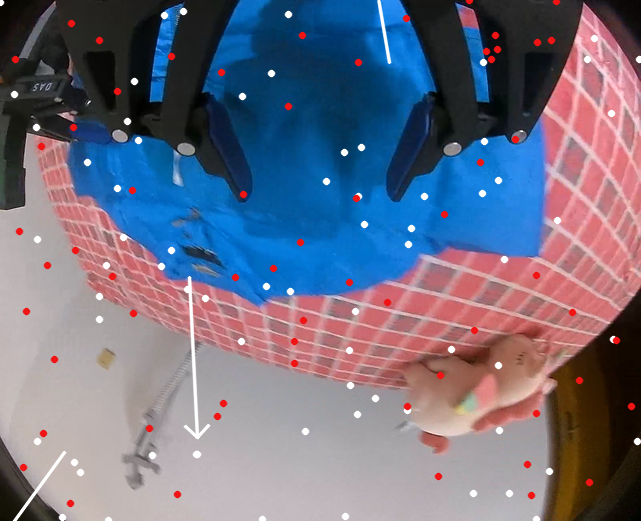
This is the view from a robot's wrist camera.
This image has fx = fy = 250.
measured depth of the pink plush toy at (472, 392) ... 282 millimetres
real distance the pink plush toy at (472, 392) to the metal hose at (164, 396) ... 826 millimetres
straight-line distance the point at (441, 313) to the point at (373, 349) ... 149 millimetres
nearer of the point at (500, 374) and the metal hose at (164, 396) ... the point at (500, 374)
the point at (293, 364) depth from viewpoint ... 523 millimetres
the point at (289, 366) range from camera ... 538 millimetres
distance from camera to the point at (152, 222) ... 284 millimetres
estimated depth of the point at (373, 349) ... 405 millimetres
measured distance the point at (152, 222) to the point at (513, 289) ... 502 millimetres
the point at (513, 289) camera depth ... 250 millimetres
